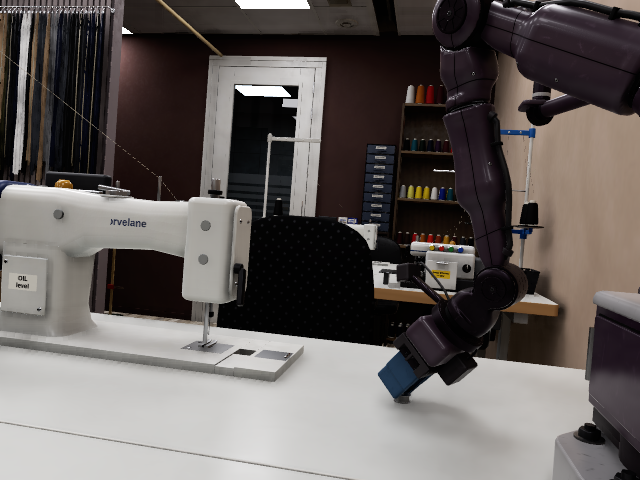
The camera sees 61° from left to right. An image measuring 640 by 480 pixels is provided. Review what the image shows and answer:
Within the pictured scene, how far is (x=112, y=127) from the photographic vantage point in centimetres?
330.9

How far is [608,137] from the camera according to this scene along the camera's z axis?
158.8 centimetres

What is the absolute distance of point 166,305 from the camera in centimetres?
527.0

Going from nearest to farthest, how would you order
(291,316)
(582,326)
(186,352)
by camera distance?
(186,352), (291,316), (582,326)

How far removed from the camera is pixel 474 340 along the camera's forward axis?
24.53 inches

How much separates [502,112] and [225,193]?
256.0 centimetres

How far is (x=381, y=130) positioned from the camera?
485.3cm

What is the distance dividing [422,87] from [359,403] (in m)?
4.22

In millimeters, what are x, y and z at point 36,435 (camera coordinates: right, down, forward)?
(-268, 185, 508)

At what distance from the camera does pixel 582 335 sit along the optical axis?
5.519ft

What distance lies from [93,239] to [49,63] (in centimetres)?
292.2

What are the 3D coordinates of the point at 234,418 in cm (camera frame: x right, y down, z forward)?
(-9.4, 19.6, 58.9)

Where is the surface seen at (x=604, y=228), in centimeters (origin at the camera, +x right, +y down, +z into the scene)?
(82.4, -3.3, 155.8)

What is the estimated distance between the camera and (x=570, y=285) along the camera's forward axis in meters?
1.86

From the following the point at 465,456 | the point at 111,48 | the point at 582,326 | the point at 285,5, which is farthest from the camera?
the point at 285,5

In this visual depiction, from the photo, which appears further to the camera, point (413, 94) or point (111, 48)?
point (413, 94)

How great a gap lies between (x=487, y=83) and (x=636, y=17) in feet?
0.53

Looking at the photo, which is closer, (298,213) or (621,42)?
(621,42)

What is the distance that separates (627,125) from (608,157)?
14.9 cm

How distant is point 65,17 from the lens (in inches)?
127.24

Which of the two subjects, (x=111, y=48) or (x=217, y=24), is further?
(x=217, y=24)

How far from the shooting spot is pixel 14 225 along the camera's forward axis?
0.85 m

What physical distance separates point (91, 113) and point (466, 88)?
3074 mm
